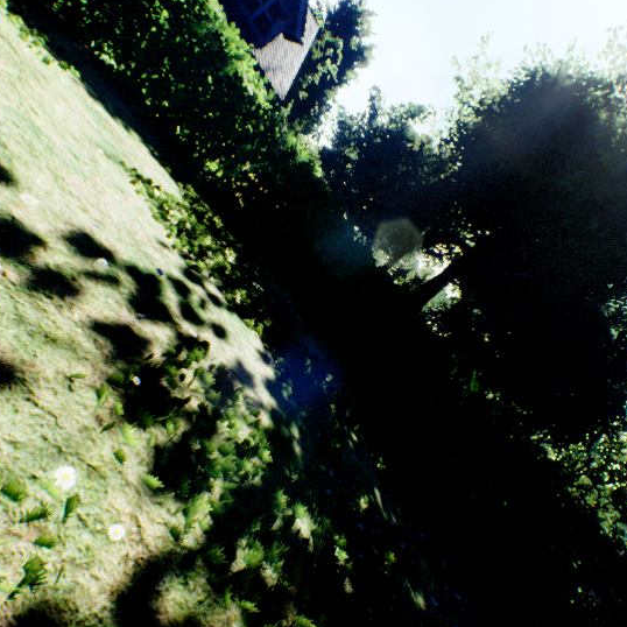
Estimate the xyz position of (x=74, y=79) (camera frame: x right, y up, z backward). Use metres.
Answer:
(-3.12, 3.06, -4.91)

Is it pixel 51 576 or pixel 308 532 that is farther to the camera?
pixel 308 532

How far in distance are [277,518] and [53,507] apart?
1.46 metres

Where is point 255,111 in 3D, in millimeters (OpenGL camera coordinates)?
(-1206, 4278, -7806)

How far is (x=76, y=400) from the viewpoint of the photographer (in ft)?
5.99

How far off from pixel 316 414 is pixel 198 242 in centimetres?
276

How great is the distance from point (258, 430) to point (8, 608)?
2002mm

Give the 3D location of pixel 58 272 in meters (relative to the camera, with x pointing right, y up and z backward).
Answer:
(-1.54, 0.25, -2.32)

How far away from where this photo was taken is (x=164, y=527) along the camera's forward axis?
1787 mm

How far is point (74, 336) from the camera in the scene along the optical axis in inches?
81.9

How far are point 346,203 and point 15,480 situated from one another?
6786 centimetres

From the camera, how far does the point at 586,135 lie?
84.8ft

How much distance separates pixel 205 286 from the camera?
14.0ft

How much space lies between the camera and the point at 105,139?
4.49 m

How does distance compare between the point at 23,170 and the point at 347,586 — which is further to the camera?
the point at 347,586

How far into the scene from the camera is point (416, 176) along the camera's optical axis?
177ft

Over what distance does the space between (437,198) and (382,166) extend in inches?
940

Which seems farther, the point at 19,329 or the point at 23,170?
the point at 23,170

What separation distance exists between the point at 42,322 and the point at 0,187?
3.50ft

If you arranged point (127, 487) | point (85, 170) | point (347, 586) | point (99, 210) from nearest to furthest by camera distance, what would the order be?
1. point (127, 487)
2. point (347, 586)
3. point (99, 210)
4. point (85, 170)

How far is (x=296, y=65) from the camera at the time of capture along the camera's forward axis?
1755cm

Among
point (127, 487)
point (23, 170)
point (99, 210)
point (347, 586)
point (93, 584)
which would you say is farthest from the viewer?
point (99, 210)

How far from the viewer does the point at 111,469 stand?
1.74m
